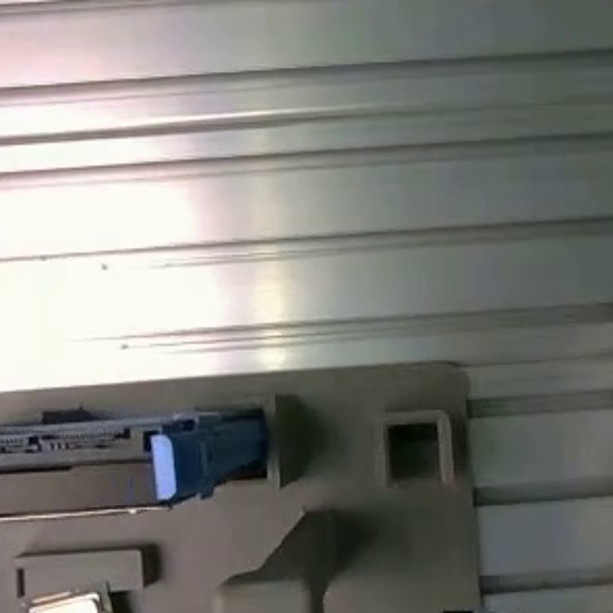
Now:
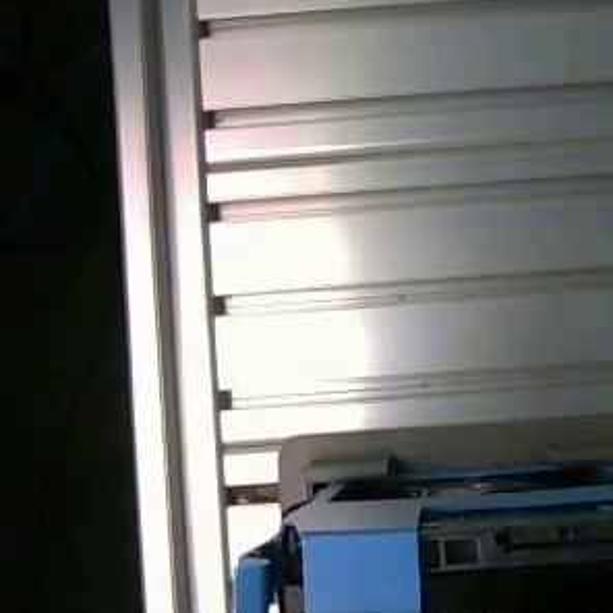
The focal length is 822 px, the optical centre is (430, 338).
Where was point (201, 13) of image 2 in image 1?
out of view
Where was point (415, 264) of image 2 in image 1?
[117, 234]
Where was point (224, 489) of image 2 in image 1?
out of view
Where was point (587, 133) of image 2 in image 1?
[271, 115]
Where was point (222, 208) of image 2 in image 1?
out of view
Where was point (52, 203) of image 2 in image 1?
out of view
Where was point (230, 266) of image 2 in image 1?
out of view
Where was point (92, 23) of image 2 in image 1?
out of view
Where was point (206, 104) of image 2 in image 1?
out of view
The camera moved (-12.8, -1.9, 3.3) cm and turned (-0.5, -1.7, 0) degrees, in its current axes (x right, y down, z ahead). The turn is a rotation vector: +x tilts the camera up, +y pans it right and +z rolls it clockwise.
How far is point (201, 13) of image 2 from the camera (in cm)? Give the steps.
Same point in image 1: out of view, so can't triangulate
Estimated depth ≈ 34.9 cm
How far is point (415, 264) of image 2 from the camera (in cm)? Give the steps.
Same point in image 1: (117, 234)
Lens distortion: small
Corrected for the turn = (117, 234) rotated by (0.5, 1.7, 0) degrees = (144, 228)
Parallax in x = 144 - 415 = -271 px
Pixels from centre = 144 - 430 = -286 px
Depth = (focal length × move right - pixels from centre × move ahead) / parallax = (822 × (-12.8) - (-286) × 3.3) / (-271) = (-10521.6 - (-943.8)) / (-271) = -9577.8 / (-271) = 35.3 cm
